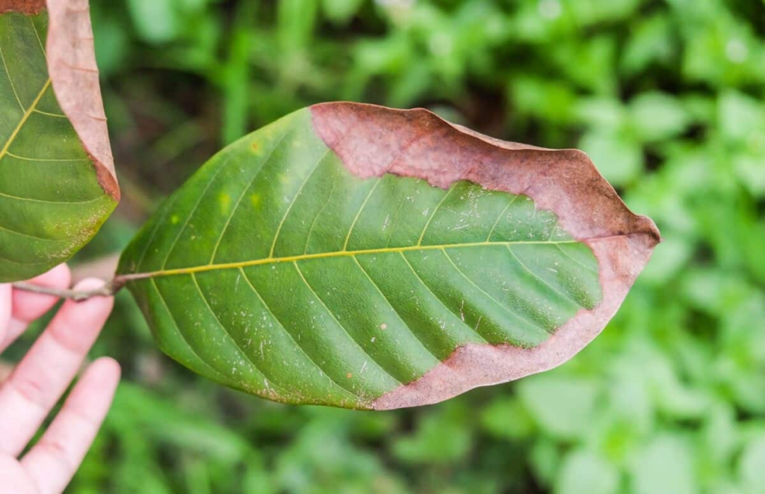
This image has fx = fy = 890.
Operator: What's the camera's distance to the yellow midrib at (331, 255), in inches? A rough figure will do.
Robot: About 12 inches from the camera.
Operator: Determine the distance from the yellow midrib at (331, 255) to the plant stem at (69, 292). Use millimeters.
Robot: That's roughly 106 millimeters.
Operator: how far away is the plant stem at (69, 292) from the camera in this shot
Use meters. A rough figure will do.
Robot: About 0.34 meters from the camera.
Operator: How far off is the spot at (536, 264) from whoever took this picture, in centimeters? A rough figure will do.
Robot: I'd say 29 centimeters.
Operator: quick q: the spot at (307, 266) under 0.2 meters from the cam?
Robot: No
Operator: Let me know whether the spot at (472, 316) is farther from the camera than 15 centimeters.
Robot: Yes
